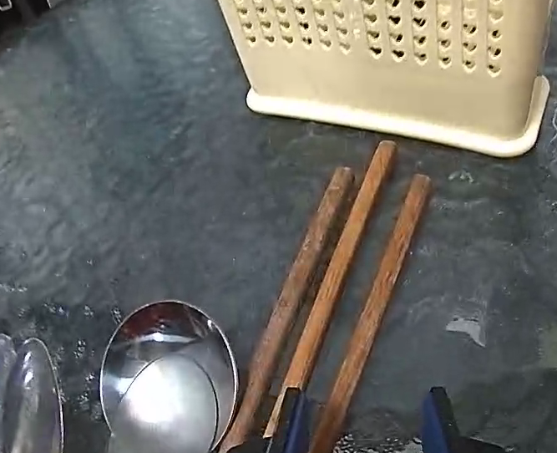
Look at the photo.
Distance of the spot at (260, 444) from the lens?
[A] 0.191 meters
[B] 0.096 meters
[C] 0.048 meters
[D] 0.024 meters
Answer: B
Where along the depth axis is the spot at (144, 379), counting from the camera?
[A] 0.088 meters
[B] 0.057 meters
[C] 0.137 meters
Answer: C
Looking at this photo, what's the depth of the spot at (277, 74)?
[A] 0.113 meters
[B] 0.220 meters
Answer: B
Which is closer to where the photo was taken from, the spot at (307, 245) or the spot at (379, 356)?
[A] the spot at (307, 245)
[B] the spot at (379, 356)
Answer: B
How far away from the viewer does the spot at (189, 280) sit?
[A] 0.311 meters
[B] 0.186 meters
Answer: B
